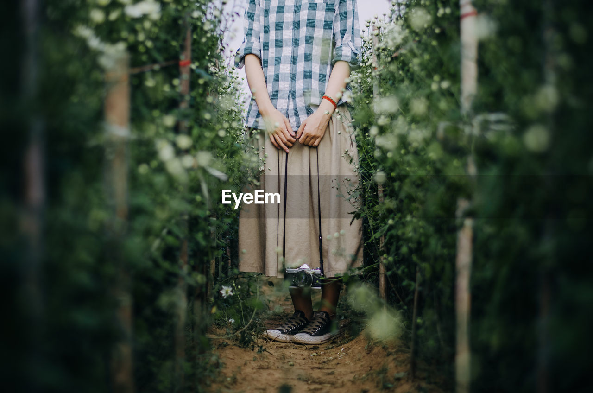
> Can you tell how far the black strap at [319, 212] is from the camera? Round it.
188 cm.
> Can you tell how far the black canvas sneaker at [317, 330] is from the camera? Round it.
185 cm.
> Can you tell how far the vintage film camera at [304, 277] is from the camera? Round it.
187 cm.
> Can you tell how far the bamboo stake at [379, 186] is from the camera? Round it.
166 cm.
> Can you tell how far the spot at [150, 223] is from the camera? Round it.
105 cm.
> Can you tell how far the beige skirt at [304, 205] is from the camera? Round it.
187 cm.
